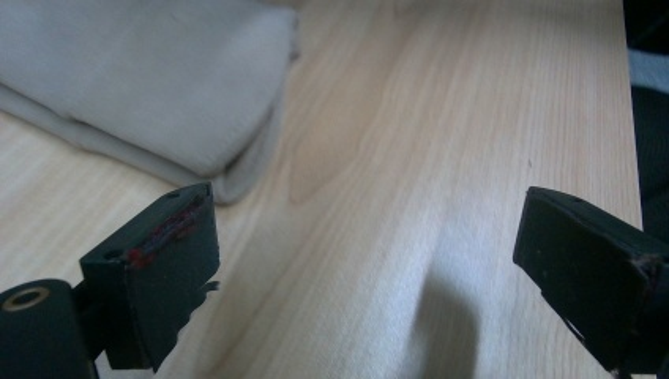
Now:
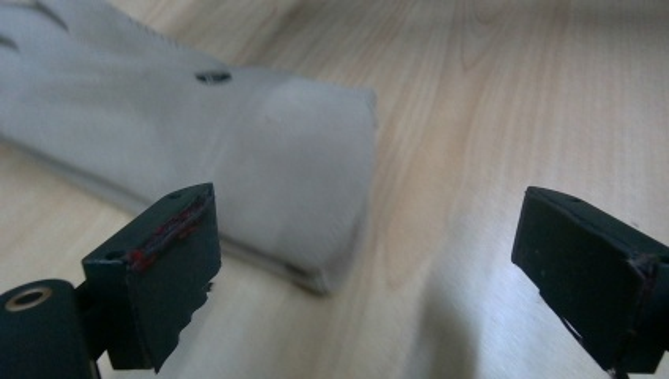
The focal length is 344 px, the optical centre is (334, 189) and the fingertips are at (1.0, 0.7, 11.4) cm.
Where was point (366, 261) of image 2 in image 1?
[270, 179]
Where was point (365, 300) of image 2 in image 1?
[263, 214]
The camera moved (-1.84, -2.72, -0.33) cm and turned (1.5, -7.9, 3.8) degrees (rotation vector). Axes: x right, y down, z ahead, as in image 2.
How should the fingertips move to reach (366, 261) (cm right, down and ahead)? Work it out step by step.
Match in image 1: (270, 179)
Lens distortion: small
With the camera's turn undone = (270, 179) rotated by (-1.5, 7.9, -3.8) degrees = (318, 191)
Shift in y = 191 - 261 = -70 px
Pixels from centre = 191 - 189 = 2 px
Depth = (focal length · move down - pixels from centre · move ahead) / shift = (344 · (-2.72) - 2 · (-0.33)) / (-70) = (-935.68 - (-0.66)) / (-70) = -935.02 / (-70) = 13.4 cm
Right of the camera = (x - centre x) · depth / focal length = (366 - 334) · 13.4 / 344 = 1.2 cm
Down from the camera = (y - centre y) · depth / focal length = (261 - 189) · 13.4 / 344 = 2.8 cm
Offset = (right, down, depth) - fingertips = (1.2, 2.8, 13.4) - (1.0, 0.7, 11.4) = (0.2, 2.1, 2.0) cm
Is that point where the fingertips would close? no
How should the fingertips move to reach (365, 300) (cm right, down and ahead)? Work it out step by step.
Match in image 1: (263, 214)
Lens distortion: small
With the camera's turn undone = (263, 214) rotated by (-1.5, 7.9, -3.8) degrees = (313, 226)
Shift in y = 226 - 300 = -74 px
Pixels from centre = 226 - 189 = 37 px
Depth = (focal length · move down - pixels from centre · move ahead) / shift = (344 · (-2.72) - 37 · (-0.33)) / (-74) = (-935.68 - (-12.21)) / (-74) = -923.47 / (-74) = 12.5 cm
Right of the camera = (x - centre x) · depth / focal length = (365 - 334) · 12.5 / 344 = 1.1 cm
Down from the camera = (y - centre y) · depth / focal length = (300 - 189) · 12.5 / 344 = 4.0 cm
Offset = (right, down, depth) - fingertips = (1.1, 4.0, 12.5) - (1.0, 0.7, 11.4) = (0.1, 3.3, 1.1) cm
Is that point where the fingertips would close? no
